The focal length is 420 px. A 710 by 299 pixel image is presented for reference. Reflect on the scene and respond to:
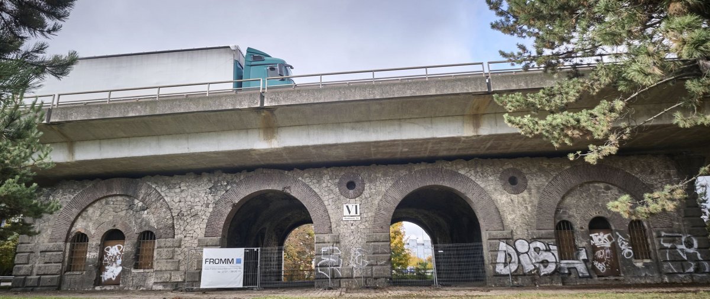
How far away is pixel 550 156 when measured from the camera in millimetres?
14438

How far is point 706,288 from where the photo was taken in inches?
431

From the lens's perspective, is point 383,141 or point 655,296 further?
point 383,141

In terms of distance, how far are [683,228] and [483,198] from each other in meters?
6.35

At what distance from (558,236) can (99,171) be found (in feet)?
51.5

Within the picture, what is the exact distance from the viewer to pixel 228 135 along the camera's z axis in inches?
514

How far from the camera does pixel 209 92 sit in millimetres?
13680

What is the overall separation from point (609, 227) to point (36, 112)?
1601cm

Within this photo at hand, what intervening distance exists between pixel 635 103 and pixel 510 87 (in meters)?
3.59

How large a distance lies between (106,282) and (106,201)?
2.78 m

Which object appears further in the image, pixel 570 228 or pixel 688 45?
pixel 570 228

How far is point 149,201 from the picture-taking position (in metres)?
14.7

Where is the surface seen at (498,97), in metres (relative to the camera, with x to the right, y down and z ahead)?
(3.32, -1.20, 9.74)

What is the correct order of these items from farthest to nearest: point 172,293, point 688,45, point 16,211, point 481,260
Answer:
point 481,260
point 172,293
point 16,211
point 688,45

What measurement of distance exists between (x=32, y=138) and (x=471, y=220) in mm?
14408

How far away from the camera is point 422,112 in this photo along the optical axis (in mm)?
12430

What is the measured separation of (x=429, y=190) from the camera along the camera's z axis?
1638 cm

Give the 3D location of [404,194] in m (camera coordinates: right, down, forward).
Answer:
(1.67, 1.50, 14.09)

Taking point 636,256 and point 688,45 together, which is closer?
point 688,45

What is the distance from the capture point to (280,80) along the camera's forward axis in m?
16.8

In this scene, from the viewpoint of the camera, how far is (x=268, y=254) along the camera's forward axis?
60.5 ft

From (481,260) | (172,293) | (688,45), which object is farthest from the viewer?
(481,260)

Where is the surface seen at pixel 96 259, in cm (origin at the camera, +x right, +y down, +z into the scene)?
(-876, 370, 1427)
